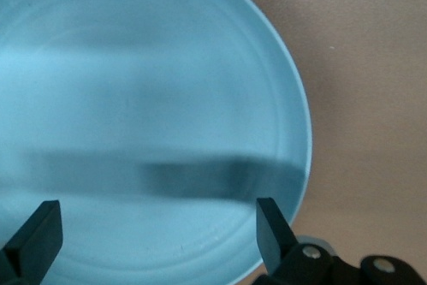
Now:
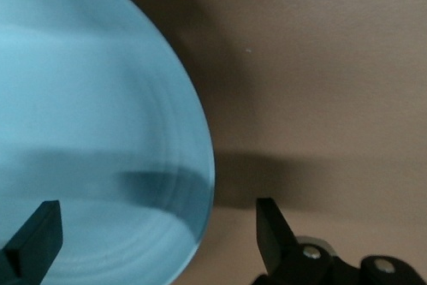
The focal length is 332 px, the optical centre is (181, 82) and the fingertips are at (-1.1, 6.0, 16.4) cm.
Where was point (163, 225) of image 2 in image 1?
[242, 214]
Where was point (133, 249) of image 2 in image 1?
[210, 239]
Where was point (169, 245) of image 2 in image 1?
[246, 235]
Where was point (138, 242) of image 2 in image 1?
[215, 232]
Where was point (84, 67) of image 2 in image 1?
[177, 71]
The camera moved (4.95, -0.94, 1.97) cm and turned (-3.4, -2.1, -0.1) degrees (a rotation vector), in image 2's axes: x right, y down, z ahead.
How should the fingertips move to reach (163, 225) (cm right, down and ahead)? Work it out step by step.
Same point in image 1: (242, 214)
Lens distortion: small
With the camera's turn undone = (242, 214) rotated by (3.4, 2.1, 0.1) degrees = (253, 193)
Parallax in x = 253 - 163 = 90 px
Pixels from centre = 253 - 181 = 72 px
Depth = (focal length · move right - pixels from centre · move ahead) / parallax = (332 · 4.95 - 72 · 1.97) / 90 = (1643.4 - 141.84) / 90 = 1501.56 / 90 = 16.7 cm
Right of the camera = (x - centre x) · depth / focal length = (163 - 181) · 16.7 / 332 = -0.9 cm
Down from the camera = (y - centre y) · depth / focal length = (225 - 82) · 16.7 / 332 = 7.2 cm
Offset = (right, down, depth) - fingertips = (-0.9, 7.2, 16.7) - (-1.1, 6.0, 16.4) = (0.2, 1.2, 0.3) cm
Would closing now pinch that exact spot? maybe
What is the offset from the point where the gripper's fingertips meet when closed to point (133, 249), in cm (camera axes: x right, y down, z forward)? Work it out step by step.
Same point in image 1: (210, 239)
Lens distortion: small
With the camera's turn undone = (210, 239) rotated by (3.4, 2.1, 0.1) degrees = (221, 216)
Parallax in x = 221 - 133 = 88 px
Pixels from centre = 221 - 181 = 40 px
Depth = (focal length · move right - pixels from centre · move ahead) / parallax = (332 · 4.95 - 40 · 1.97) / 88 = (1643.4 - 78.8) / 88 = 1564.6 / 88 = 17.8 cm
Right of the camera = (x - centre x) · depth / focal length = (133 - 181) · 17.8 / 332 = -2.6 cm
Down from the camera = (y - centre y) · depth / focal length = (249 - 82) · 17.8 / 332 = 9.0 cm
Offset = (right, down, depth) - fingertips = (-2.6, 9.0, 17.8) - (-1.1, 6.0, 16.4) = (-1.5, 3.0, 1.4) cm
Would closing now pinch that exact spot? no
